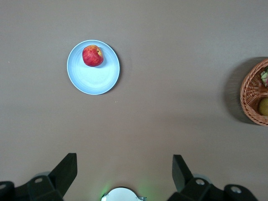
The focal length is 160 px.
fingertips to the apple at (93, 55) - Left by 123 millimetres, up by 178 millimetres, forward by 363 millimetres.
